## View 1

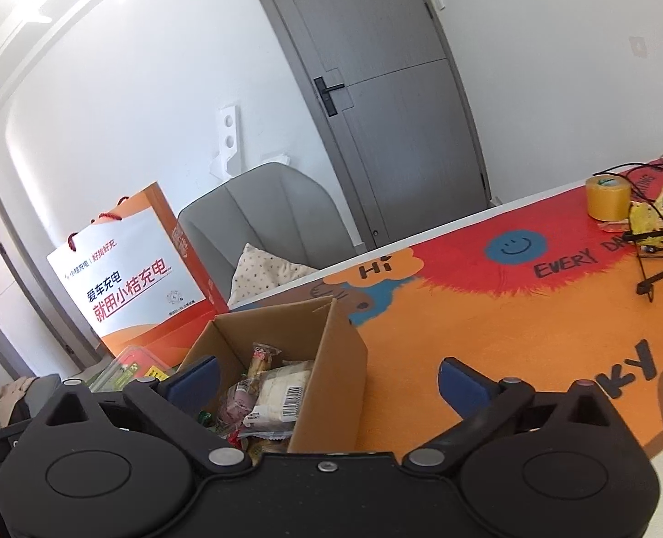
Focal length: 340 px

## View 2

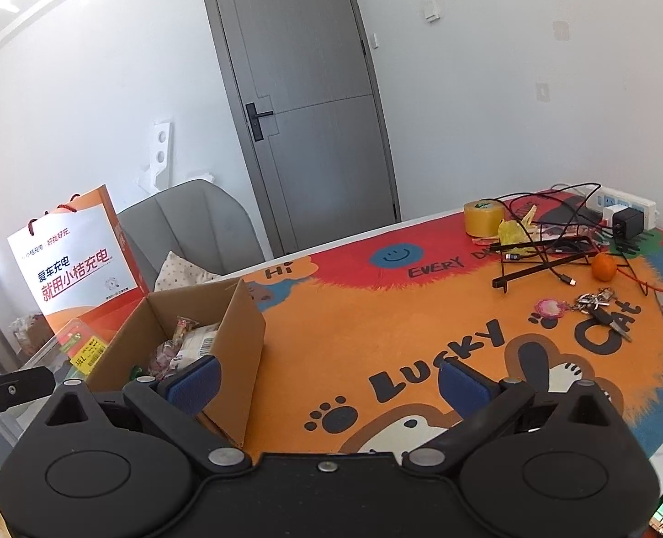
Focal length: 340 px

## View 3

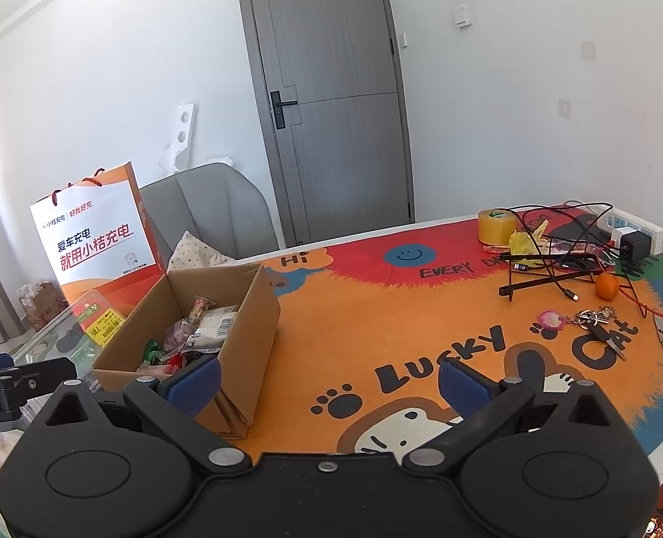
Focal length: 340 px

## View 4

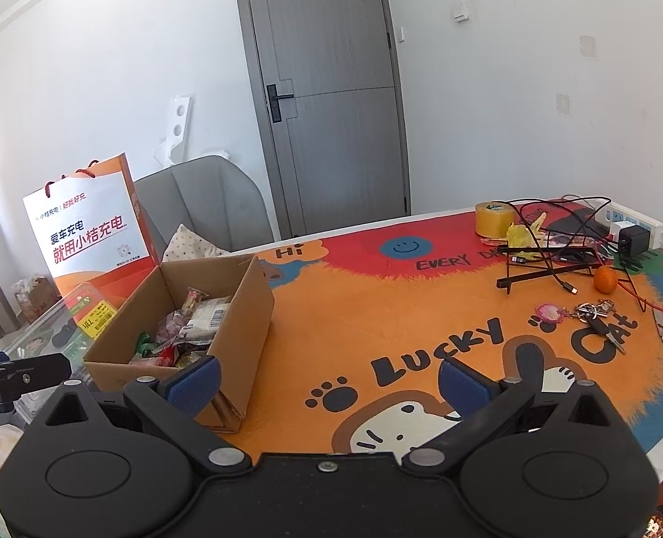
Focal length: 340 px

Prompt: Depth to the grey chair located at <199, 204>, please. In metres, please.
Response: 1.04

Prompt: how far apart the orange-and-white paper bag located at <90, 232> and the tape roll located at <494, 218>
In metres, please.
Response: 0.71

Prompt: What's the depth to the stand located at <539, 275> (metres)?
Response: 0.45

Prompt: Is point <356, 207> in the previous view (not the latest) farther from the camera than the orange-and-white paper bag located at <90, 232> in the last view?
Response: Yes

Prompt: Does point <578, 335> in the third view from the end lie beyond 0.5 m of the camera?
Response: No

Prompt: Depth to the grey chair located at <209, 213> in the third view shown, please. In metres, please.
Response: 1.06

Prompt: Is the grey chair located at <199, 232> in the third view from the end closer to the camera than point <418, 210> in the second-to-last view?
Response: Yes

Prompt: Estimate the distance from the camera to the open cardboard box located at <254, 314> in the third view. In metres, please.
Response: 0.37

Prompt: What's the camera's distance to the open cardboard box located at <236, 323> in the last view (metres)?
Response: 0.32

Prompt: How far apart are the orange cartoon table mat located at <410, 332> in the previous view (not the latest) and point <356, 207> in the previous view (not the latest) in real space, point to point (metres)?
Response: 1.81

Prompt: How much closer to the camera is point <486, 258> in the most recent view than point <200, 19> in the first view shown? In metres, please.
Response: 0.90

